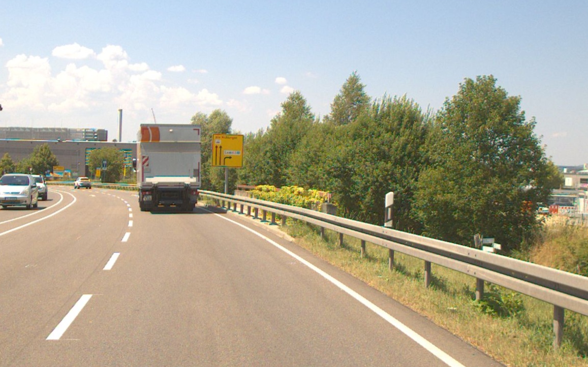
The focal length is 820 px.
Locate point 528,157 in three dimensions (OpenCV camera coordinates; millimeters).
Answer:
(10972, -1195, 39497)

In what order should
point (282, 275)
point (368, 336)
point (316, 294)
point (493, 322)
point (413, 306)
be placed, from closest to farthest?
point (368, 336) < point (493, 322) < point (413, 306) < point (316, 294) < point (282, 275)

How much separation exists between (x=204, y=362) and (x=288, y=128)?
58055mm

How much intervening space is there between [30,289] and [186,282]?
217 cm

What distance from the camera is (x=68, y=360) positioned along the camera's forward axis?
671 cm

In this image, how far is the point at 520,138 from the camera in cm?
3790

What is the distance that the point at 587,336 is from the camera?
24.9 feet

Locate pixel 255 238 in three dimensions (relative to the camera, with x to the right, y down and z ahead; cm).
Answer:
(-95, 129, 2005)

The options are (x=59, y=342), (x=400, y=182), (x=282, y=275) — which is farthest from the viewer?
(x=400, y=182)

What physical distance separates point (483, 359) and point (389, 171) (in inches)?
1540

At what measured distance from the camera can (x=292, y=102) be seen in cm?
6917

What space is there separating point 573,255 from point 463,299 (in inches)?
914

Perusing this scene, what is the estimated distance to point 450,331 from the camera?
8.36 meters

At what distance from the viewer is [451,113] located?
128ft

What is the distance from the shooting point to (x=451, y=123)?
1600 inches

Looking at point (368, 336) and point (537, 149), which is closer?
point (368, 336)

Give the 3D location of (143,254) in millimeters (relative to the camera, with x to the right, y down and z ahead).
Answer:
(-2938, 1323, 15850)

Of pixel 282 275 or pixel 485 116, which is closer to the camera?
pixel 282 275

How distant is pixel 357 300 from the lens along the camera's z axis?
33.8 feet

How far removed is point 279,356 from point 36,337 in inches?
91.7

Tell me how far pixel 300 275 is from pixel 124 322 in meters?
4.68

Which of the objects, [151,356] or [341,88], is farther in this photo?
[341,88]

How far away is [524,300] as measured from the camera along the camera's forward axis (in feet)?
30.7
